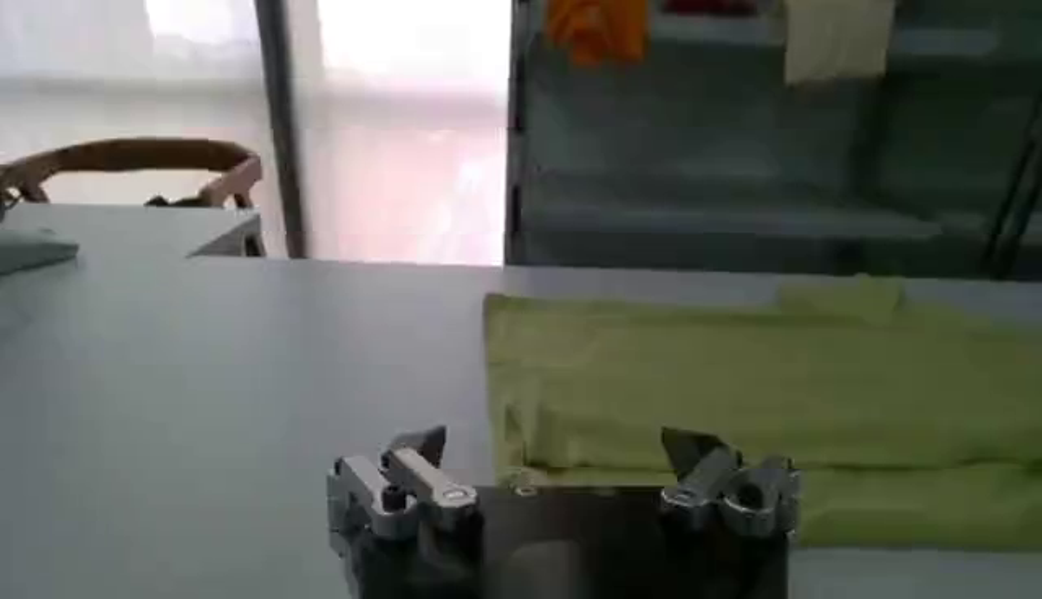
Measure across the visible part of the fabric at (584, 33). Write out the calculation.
Physical span ≈ 17.6 cm
Endpoints: (547, 33), (645, 33)
Apparent span = 645 - 547 = 98 px
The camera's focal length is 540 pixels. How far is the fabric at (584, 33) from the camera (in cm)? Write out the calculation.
Distance = focal length × physical span / apparent span = 540 × 17.6 / 98 = 97.0 cm
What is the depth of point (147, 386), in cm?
34.2
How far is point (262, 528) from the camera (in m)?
0.242
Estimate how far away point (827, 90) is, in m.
1.357
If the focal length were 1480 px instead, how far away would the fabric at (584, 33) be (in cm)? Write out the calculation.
Distance = focal length × physical span / apparent span = 1480 × 17.6 / 98 = 265.8 cm
